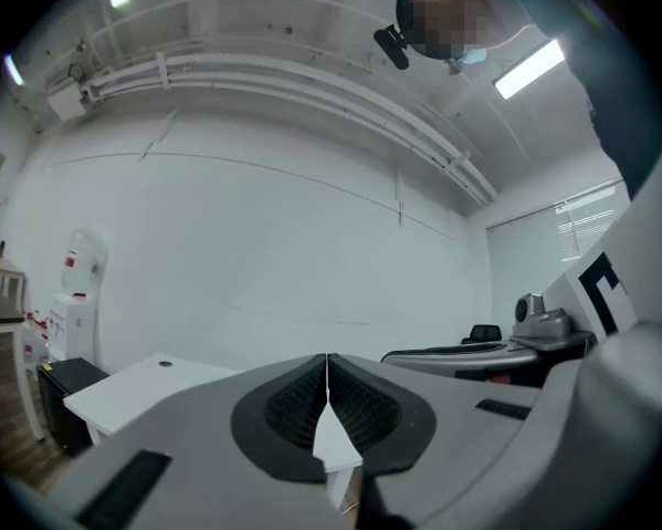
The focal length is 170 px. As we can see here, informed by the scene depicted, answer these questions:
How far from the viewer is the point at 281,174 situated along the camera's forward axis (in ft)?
3.827

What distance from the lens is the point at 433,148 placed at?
1.255 m

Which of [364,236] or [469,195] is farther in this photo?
[469,195]

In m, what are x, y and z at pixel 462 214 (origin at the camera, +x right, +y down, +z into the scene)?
(1.882, -0.741, 2.001)

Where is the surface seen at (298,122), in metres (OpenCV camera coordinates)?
(-0.303, -1.402, 1.338)

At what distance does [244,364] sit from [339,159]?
177.0 cm

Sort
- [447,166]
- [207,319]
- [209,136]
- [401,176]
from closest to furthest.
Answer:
[207,319] → [209,136] → [447,166] → [401,176]

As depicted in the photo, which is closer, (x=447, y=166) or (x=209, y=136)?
(x=209, y=136)

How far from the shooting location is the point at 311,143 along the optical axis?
1.324 metres

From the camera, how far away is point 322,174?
1292 millimetres

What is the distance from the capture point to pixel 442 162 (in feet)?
4.343

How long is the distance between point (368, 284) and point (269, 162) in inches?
48.63

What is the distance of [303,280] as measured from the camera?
1.081 meters

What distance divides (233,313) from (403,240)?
1.469 m

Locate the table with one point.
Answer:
[138,385]

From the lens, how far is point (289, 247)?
3.571 feet

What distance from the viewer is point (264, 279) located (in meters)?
0.995

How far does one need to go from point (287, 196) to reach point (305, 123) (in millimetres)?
926
